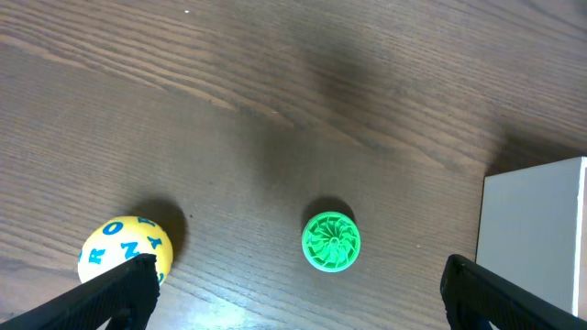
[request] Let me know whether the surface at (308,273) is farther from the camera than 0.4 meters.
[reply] Nope.
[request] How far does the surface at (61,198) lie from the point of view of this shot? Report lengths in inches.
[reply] About 10.9 inches.
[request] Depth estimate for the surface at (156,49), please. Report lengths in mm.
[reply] Roughly 309 millimeters.
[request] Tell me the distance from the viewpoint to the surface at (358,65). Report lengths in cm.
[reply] I'd estimate 32.1 centimeters.
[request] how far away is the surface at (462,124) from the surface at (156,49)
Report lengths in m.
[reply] Looks like 0.333 meters.
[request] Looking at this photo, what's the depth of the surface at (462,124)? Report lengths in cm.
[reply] Depth: 31.6 centimeters.
